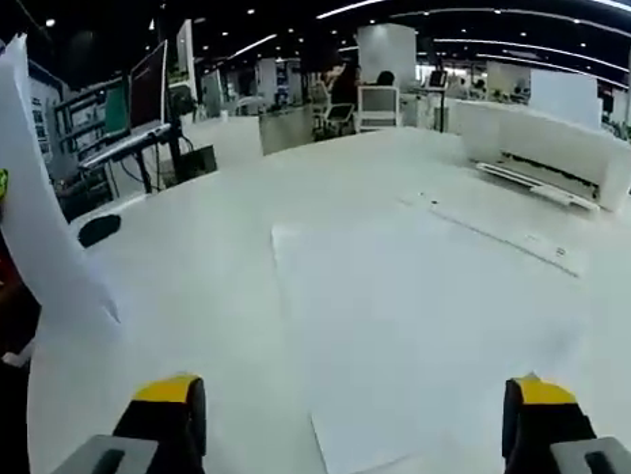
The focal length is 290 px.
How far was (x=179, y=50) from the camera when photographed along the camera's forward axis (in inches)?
103.97

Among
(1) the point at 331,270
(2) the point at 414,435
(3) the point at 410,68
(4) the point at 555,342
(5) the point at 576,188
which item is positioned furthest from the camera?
(3) the point at 410,68

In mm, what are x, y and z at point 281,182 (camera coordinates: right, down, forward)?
(-66, -103, 536)

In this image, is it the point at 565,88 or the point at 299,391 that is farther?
the point at 565,88

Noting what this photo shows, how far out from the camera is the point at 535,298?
20.7 centimetres

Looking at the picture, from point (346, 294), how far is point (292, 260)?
0.082 meters

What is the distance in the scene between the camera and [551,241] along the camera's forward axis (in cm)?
28.2

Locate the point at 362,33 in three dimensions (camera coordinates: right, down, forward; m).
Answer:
(0.828, -4.314, 4.844)

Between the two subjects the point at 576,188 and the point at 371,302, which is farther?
the point at 576,188

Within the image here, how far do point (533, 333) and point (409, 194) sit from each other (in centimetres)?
29.9

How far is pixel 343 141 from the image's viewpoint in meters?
0.814

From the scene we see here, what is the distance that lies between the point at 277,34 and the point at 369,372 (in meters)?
6.208

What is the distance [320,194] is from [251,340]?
29.7 cm

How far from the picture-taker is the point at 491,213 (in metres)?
0.357

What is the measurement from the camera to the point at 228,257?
327 mm

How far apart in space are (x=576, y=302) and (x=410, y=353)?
18.8 cm

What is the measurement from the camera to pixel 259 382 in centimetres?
18.1

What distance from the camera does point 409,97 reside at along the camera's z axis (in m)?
3.090

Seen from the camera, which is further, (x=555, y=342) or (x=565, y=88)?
(x=565, y=88)

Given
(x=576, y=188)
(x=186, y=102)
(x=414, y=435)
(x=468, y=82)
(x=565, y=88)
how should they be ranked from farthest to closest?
(x=468, y=82), (x=186, y=102), (x=565, y=88), (x=576, y=188), (x=414, y=435)

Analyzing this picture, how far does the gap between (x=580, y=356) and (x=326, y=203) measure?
38.1 cm

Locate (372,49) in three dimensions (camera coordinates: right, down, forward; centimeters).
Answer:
(105.3, -398.5, 501.0)

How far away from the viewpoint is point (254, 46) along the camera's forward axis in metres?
4.745
